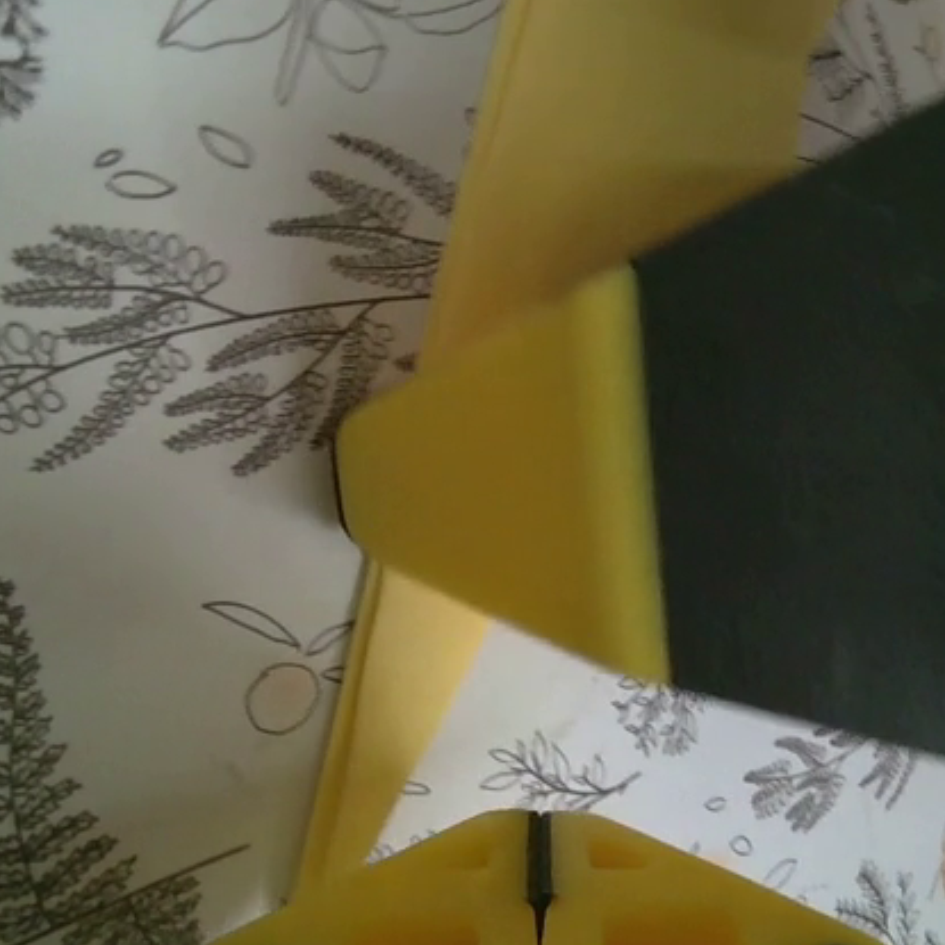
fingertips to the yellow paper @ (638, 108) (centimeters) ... 10.4
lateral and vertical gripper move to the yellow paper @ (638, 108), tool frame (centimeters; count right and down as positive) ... [1.5, -7.1]
